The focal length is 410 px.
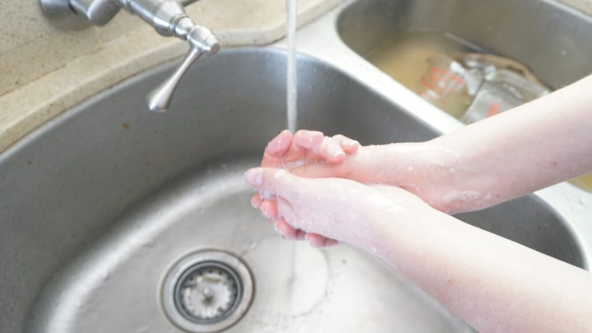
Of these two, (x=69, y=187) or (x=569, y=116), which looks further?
(x=69, y=187)

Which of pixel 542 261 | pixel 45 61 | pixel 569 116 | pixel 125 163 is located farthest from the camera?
pixel 125 163

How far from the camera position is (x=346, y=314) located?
62 cm

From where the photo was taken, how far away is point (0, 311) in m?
0.53

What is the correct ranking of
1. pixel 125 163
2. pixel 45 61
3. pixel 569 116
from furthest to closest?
pixel 125 163 > pixel 45 61 > pixel 569 116

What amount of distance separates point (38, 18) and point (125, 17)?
0.37 ft

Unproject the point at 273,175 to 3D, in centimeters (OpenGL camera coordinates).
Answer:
(-3, -1, -52)

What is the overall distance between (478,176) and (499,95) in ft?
1.04

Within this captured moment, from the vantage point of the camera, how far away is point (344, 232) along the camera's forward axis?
45 centimetres

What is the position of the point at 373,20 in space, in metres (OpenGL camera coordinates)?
(0.14, 0.27, -0.76)

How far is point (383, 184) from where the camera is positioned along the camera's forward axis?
1.65ft

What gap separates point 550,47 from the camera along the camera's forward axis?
2.40ft

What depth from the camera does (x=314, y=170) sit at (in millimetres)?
543

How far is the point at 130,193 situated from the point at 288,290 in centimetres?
30

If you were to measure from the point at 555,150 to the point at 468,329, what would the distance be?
30 centimetres

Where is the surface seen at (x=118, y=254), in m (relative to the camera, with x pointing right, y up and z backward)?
(-0.29, -0.14, -0.67)

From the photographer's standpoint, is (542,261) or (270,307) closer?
(542,261)

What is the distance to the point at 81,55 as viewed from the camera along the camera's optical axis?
1.85 ft

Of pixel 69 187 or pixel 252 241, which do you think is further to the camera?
pixel 252 241

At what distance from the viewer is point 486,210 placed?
563 millimetres

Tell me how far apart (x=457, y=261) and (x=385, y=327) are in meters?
0.30

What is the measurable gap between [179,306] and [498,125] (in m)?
0.51

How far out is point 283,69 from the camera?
0.65m
